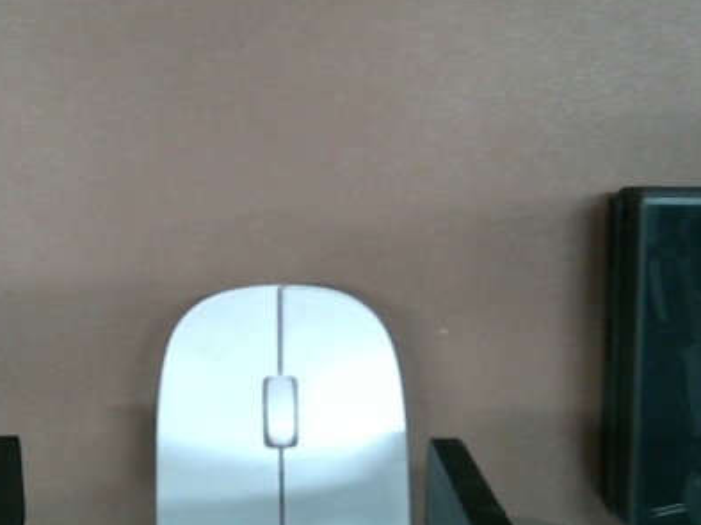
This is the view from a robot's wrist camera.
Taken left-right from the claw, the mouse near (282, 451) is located 1.3 cm right.
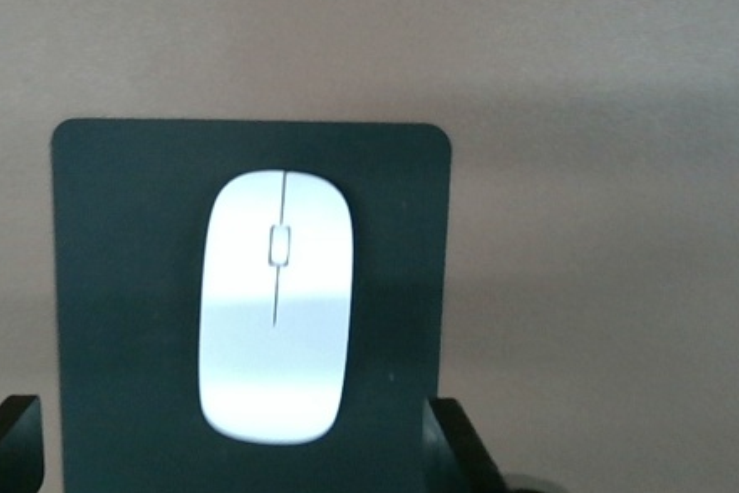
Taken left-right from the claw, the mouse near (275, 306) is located 1.1 cm right.
